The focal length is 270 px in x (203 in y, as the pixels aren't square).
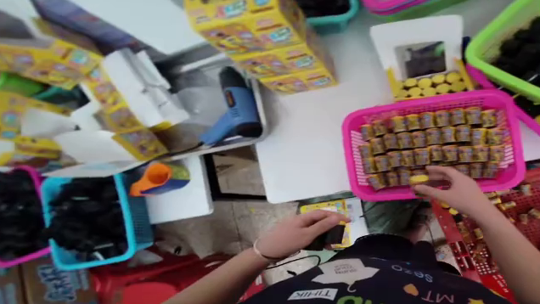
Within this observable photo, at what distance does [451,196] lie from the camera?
348mm

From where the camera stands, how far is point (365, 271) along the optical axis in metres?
0.240

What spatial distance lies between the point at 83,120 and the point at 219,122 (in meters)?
0.450

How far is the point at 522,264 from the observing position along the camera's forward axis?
0.222 m

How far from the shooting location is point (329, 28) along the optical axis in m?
0.765

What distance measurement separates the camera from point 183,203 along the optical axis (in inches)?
36.63

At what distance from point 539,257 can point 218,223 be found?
1842 mm

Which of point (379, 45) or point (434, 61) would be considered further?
point (434, 61)

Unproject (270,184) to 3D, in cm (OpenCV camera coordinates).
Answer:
(-0.2, 11.0, 74.8)

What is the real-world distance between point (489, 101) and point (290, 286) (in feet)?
1.774

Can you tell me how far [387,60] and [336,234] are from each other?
48.2 centimetres

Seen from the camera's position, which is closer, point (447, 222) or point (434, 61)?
point (447, 222)

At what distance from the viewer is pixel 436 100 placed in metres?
0.525

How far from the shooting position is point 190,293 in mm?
343

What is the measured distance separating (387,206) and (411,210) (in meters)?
0.165

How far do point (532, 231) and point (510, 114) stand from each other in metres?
0.533

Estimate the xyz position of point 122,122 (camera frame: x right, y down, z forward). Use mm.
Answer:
(-375, -88, 1025)

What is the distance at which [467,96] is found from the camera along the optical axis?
0.481 m

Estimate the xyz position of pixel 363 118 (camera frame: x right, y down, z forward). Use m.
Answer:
(0.198, -0.106, 0.614)

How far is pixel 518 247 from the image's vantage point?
0.237 meters
